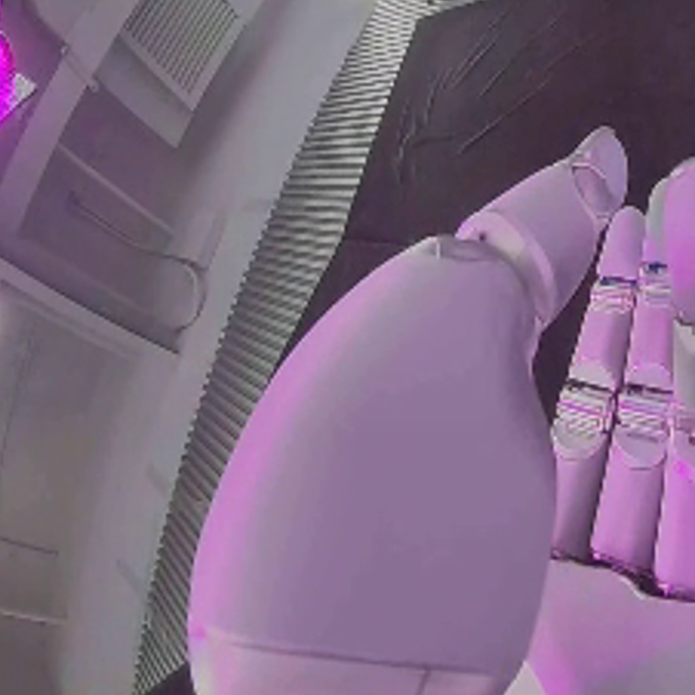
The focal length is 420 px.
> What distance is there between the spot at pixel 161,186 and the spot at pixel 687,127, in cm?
166 cm
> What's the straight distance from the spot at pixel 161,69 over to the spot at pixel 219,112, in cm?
27 cm
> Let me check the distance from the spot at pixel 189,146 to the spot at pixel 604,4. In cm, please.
147 cm
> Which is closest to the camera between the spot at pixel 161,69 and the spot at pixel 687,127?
the spot at pixel 687,127
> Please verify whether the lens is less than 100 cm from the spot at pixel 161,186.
no
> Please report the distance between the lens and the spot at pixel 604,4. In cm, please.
74 cm
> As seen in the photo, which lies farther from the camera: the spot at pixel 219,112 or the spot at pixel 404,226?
the spot at pixel 219,112
